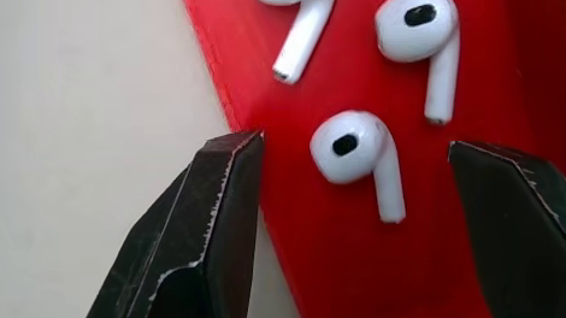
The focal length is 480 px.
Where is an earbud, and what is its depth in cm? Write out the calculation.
Pixel: (417, 24)
Opposite edges: (384, 54), (458, 54)
Span in pixels = 458 - 384 = 74 px
Real span ≈ 1.5 cm
Distance from the camera = focal length * real span / span in pixels = 480 * 1.5 / 74 = 9.7 cm
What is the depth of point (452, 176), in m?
0.107
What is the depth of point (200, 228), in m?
0.064
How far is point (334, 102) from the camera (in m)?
0.103
